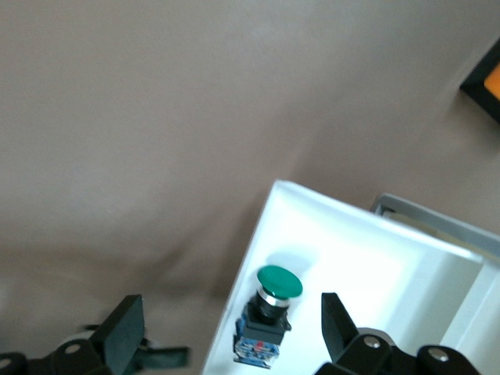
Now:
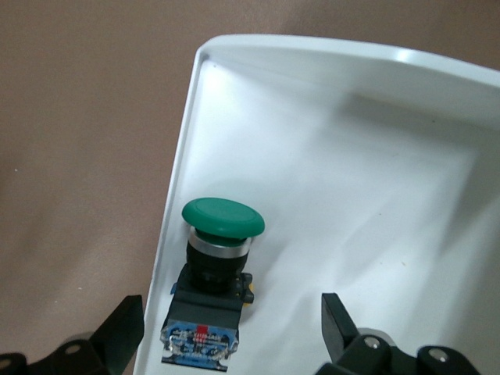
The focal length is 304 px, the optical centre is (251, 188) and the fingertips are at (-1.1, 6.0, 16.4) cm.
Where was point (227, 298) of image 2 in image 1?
[276, 327]
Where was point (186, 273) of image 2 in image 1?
[252, 309]
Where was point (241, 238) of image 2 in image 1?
[288, 297]
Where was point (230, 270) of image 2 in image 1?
[279, 312]
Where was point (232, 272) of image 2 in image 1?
[280, 313]
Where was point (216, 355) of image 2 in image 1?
[266, 359]
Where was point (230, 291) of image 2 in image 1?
[277, 323]
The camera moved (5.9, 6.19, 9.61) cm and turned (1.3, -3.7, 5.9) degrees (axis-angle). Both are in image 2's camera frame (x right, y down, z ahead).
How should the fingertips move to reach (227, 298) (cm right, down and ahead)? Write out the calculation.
In image 1: (276, 327)
Lens distortion: small
Without the rotation = (276, 327) rotated by (-1.3, 3.7, -5.9) degrees = (311, 332)
Shift in x = 311 - 227 = 84 px
Pixels from centre = 311 - 251 = 60 px
Depth = (focal length * move right - pixels from centre * move ahead) / shift = (304 * 5.9 - 60 * 9.61) / 84 = (1793.6 - 576.6) / 84 = 1217 / 84 = 14.5 cm
Right of the camera = (x - centre x) * depth / focal length = (227 - 251) * 14.5 / 304 = -1.1 cm
Down from the camera = (y - centre y) * depth / focal length = (298 - 188) * 14.5 / 304 = 5.2 cm
From the fingertips = (right, down, depth) - fingertips = (-1.1, 5.2, 14.5) - (-1.1, 6.0, 16.4) = (0.0, -0.8, -1.9) cm
Would the fingertips close on that exact spot? yes
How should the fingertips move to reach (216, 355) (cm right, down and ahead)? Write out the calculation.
In image 1: (266, 359)
Lens distortion: small
Without the rotation = (266, 359) rotated by (-1.3, 3.7, -5.9) degrees = (304, 366)
Shift in x = 304 - 216 = 88 px
Pixels from centre = 304 - 251 = 53 px
Depth = (focal length * move right - pixels from centre * move ahead) / shift = (304 * 5.9 - 53 * 9.61) / 88 = (1793.6 - 509.33) / 88 = 1284.27 / 88 = 14.6 cm
Right of the camera = (x - centre x) * depth / focal length = (216 - 251) * 14.6 / 304 = -1.7 cm
Down from the camera = (y - centre y) * depth / focal length = (355 - 188) * 14.6 / 304 = 8.0 cm
From the fingertips = (right, down, depth) - fingertips = (-1.7, 8.0, 14.6) - (-1.1, 6.0, 16.4) = (-0.6, 2.0, -1.8) cm
Would the fingertips close on that exact spot? no
